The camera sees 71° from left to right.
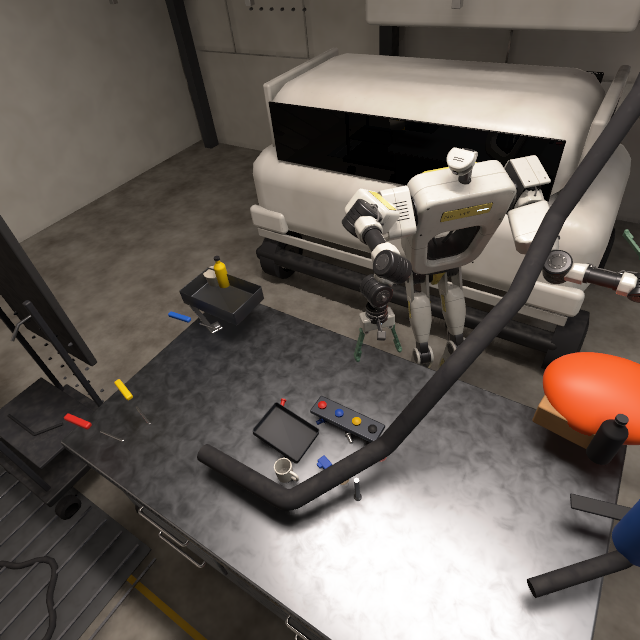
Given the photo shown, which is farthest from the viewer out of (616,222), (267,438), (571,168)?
(616,222)

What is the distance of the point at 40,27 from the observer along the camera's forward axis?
420.1cm

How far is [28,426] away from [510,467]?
7.866 feet

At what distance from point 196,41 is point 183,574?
5.576m

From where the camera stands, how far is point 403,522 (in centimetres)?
153.4

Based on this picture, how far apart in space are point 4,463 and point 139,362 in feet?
3.337

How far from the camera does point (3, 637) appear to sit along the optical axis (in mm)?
2069

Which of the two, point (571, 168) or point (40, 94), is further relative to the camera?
point (40, 94)

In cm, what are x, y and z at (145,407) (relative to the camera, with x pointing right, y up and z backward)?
(-77.3, -38.8, -198.7)

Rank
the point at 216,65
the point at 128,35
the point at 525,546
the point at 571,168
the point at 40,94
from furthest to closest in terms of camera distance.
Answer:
the point at 216,65 > the point at 128,35 > the point at 40,94 > the point at 571,168 > the point at 525,546

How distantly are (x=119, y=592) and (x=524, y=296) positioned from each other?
2.269 m

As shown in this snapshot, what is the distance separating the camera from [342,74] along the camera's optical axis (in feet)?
9.452

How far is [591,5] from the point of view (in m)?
2.737

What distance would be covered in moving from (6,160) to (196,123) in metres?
2.487

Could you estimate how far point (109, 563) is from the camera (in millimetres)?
2262

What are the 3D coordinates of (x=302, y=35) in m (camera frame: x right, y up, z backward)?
(-0.178, 2.898, -4.569)

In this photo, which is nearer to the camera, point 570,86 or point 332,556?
point 332,556

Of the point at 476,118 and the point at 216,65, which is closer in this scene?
the point at 476,118

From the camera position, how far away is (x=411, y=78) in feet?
8.863

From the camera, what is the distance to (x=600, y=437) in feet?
4.652

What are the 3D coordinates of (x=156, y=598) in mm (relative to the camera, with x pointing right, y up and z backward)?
(-777, -1324, -2132)

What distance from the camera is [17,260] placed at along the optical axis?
5.973 ft

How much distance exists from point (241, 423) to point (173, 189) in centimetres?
409.9
